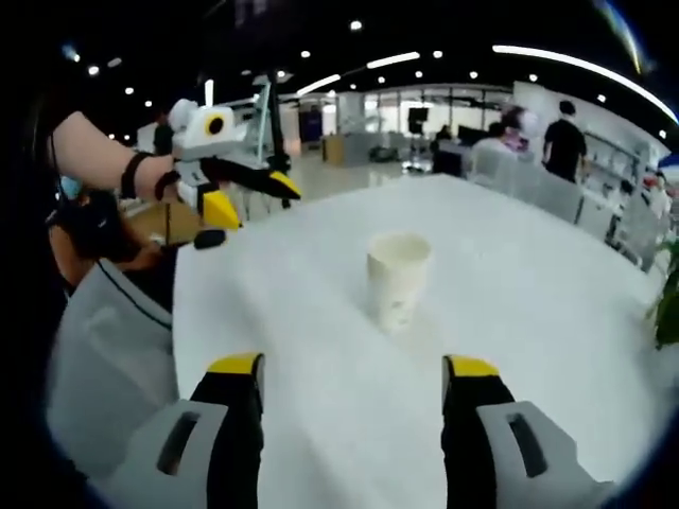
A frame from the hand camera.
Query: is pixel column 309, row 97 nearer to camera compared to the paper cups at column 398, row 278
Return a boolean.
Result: false
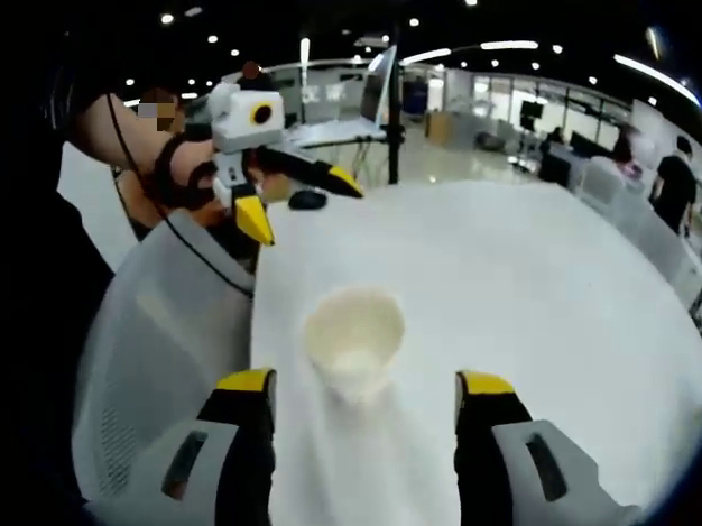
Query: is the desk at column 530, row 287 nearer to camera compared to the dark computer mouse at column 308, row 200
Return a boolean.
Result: true
